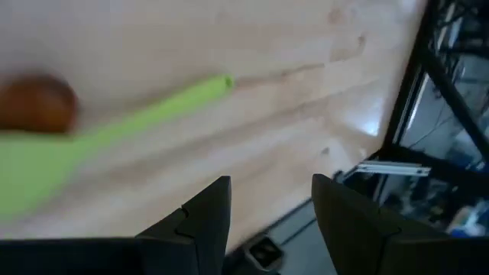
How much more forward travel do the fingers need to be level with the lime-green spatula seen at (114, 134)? 2.2 inches
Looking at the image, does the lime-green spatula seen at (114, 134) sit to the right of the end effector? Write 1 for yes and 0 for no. 0
